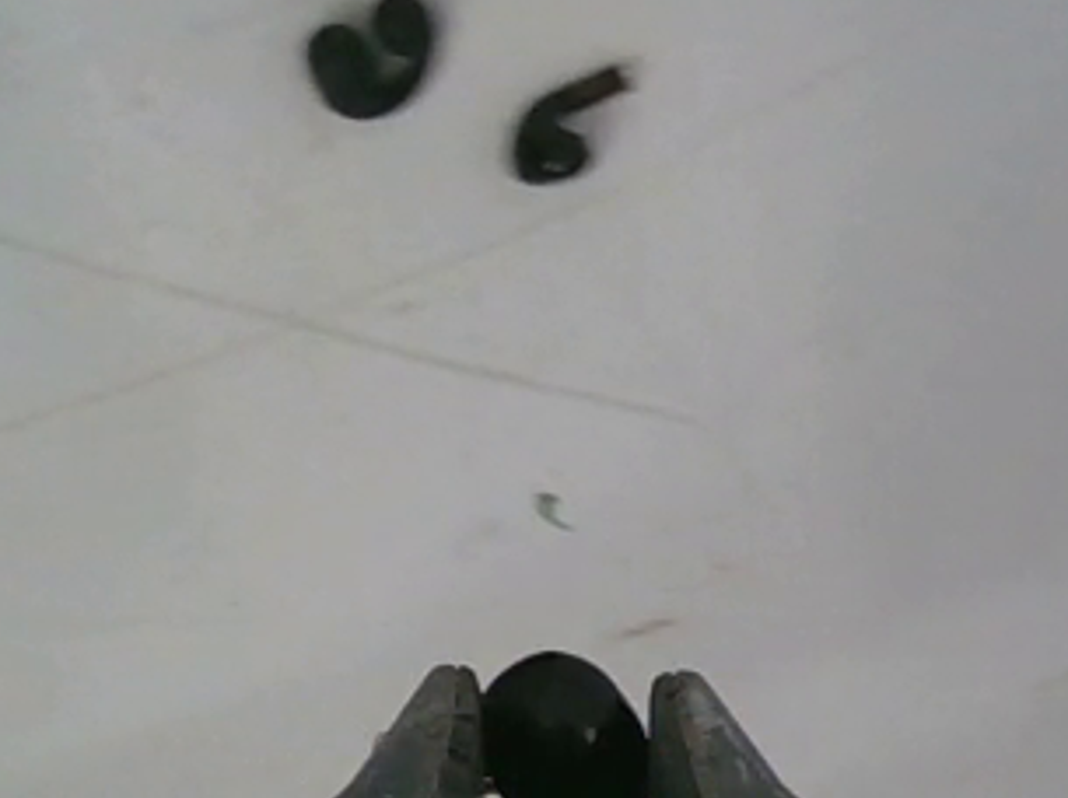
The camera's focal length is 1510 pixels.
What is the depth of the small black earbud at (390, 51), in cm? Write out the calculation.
Real size ≈ 2.6 cm
Edges: (319, 90), (436, 28)
Apparent size = √((436 - 319)² + (90 - 28)²) = 132 px
Depth = focal length × real size / apparent size = 1510 × 2.6 / 132 = 29.7 cm
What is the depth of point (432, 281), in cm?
32.0
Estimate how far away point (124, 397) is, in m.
0.310
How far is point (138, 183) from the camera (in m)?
0.291
